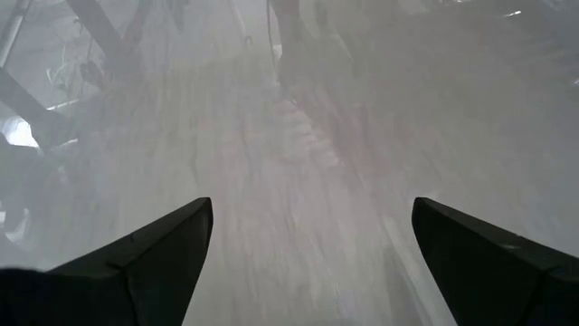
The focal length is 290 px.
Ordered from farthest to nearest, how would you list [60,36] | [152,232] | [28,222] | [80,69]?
[60,36]
[80,69]
[28,222]
[152,232]

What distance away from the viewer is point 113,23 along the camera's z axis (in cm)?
25.6

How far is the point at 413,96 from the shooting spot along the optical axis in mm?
180

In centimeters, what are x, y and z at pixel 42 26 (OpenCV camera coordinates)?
(-22.4, -12.3, 26.5)

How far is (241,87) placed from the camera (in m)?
0.198

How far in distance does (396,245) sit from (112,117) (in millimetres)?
190

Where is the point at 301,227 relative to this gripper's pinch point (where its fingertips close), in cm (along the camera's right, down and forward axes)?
(-0.4, 1.3, 3.3)

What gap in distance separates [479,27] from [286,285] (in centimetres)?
22.0

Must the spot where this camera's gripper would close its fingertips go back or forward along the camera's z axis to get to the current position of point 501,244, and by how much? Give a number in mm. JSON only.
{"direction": "back", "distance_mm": 39}

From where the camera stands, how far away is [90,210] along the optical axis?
15.8 centimetres

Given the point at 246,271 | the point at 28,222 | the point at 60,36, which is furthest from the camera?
the point at 60,36

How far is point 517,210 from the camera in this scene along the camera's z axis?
137 mm

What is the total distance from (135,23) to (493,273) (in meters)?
0.298

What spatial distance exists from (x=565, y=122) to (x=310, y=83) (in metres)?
0.145

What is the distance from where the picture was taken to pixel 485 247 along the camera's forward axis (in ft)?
0.245

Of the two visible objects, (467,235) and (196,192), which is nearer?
(467,235)

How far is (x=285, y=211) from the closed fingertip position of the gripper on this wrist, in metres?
0.041

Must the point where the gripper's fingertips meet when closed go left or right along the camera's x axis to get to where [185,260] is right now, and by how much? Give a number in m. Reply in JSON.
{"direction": "left", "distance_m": 0.039}

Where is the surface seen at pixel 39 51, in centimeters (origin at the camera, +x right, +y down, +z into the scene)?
(-20.8, -9.3, 24.4)

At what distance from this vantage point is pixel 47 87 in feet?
0.713

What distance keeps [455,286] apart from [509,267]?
0.072 feet

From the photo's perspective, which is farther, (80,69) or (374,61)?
(80,69)

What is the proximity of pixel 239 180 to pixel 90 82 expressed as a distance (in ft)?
0.491

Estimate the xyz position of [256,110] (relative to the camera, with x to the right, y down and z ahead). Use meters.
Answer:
(-0.020, -0.033, 0.186)

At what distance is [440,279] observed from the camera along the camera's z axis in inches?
3.67

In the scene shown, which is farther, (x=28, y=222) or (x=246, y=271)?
(x=28, y=222)

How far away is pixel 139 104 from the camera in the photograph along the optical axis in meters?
0.198
